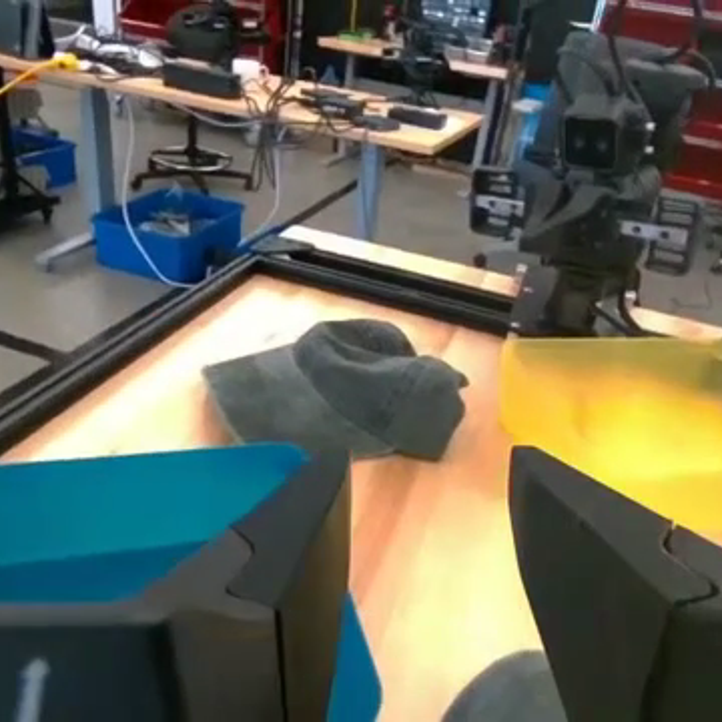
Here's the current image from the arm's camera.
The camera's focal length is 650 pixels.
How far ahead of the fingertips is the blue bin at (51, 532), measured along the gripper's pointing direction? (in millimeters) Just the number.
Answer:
214
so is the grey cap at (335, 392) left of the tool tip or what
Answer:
yes
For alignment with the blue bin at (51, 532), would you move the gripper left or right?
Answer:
left
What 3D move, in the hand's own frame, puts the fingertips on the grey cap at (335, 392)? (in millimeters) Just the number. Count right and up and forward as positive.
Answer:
[-42, -138, 382]
